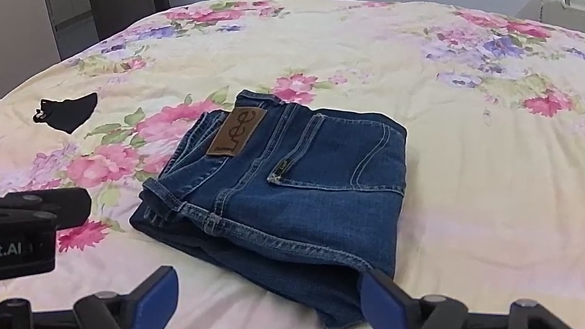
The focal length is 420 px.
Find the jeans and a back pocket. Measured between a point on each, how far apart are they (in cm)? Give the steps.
Jeans: at (298, 213), depth ≈ 35.6 cm
Back pocket: at (339, 155), depth ≈ 43.5 cm
Offset in the image plane ≈ 7.2 cm
Depth offset = 43.5 - 35.6 = 7.9 cm
Distance = sqrt(offset in the image plane^2 + depth offset^2) = sqrt(7.2^2 + 7.9^2) = 10.7 cm
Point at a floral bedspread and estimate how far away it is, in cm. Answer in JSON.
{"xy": [566, 160], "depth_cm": 44.7}
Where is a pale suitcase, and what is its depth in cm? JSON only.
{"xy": [569, 10], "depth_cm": 148.2}
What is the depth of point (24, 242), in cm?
12.2
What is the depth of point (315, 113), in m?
0.498
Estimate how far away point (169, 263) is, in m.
0.391
